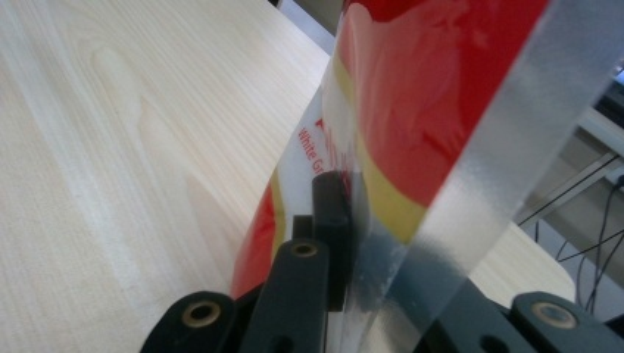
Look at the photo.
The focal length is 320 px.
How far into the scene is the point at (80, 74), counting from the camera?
23.8 centimeters

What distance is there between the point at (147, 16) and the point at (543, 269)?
50.6 centimeters

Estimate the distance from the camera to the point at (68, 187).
17.0 centimeters

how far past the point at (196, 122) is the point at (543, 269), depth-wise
7.6 centimeters

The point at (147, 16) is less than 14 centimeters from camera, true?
no

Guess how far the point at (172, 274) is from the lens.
16.2 centimeters

